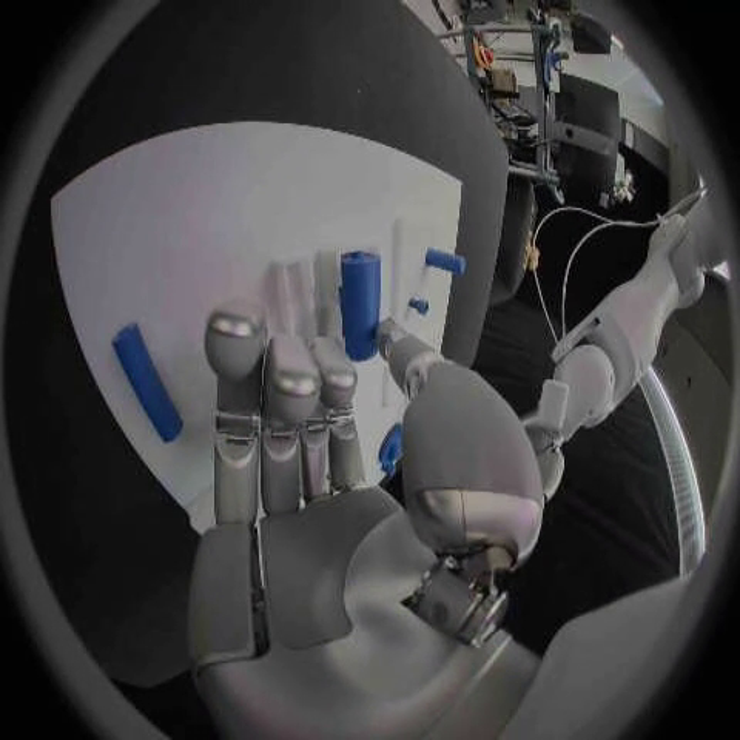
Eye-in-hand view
How much distance separates the camera from the point at [537, 358] (mm)?
1462 millimeters.
How far is it from the upright blue cylinder at [358, 301] over to the small blue peg at [444, 259] (mm)?
118 millimeters.
The small blue peg at [444, 259] is how far from the camera (mm)?
188 millimeters.
Distance of the upright blue cylinder at [358, 301] from the lens (mm)?
126 millimeters.
How far does the point at [421, 307] lie from the point of view of this shot (mm)?
199 millimeters.
Pick the nearer of the point at [284, 298] and the point at [503, 261].
The point at [284, 298].
